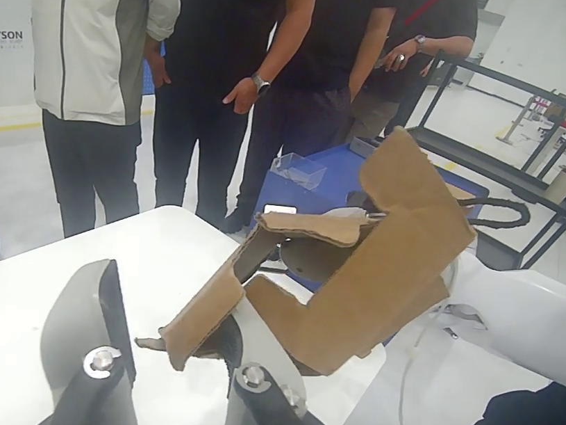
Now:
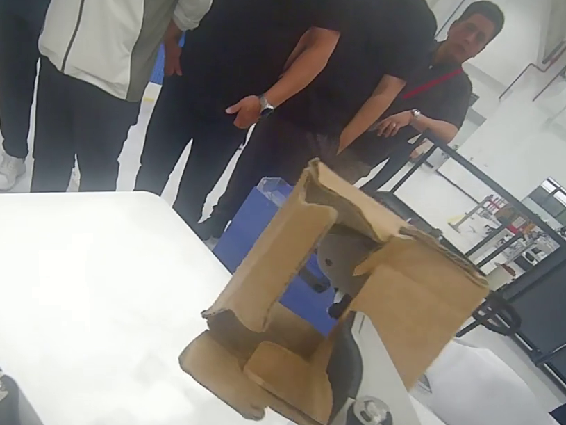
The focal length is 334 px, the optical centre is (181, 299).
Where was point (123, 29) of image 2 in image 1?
[105, 61]
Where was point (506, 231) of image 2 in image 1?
[562, 129]
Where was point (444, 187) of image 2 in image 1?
[481, 100]
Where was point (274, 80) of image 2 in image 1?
[263, 56]
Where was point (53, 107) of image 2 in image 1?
[63, 152]
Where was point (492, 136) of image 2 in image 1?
[517, 33]
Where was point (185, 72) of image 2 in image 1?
[173, 79]
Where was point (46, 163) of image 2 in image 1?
[72, 205]
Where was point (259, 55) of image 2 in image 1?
[240, 38]
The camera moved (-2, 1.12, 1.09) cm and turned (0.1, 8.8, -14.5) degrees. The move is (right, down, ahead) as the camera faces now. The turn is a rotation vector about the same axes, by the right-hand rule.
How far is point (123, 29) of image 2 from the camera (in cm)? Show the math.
Same point in image 1: (105, 61)
Lens distortion: too large to triangulate
Depth by eye: about 82.7 cm
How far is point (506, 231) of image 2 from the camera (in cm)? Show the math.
Same point in image 1: (562, 129)
Lens distortion: too large to triangulate
Depth by eye: about 390.2 cm
